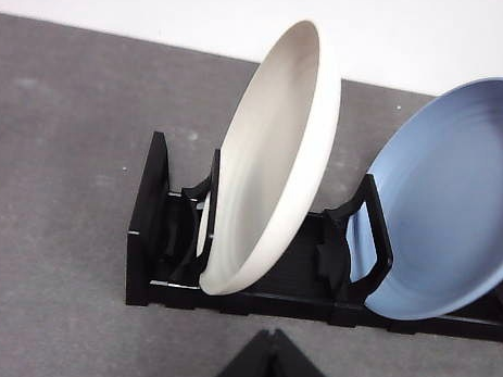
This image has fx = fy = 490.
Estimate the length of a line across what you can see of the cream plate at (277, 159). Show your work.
Real size ≈ 17.6 cm
Opposite edges: (220, 295), (323, 28)
Apparent size = sqrt((323 - 220)^2 + (295 - 28)^2) = 286 px
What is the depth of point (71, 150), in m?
0.49
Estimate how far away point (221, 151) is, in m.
0.44
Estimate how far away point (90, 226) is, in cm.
42.8
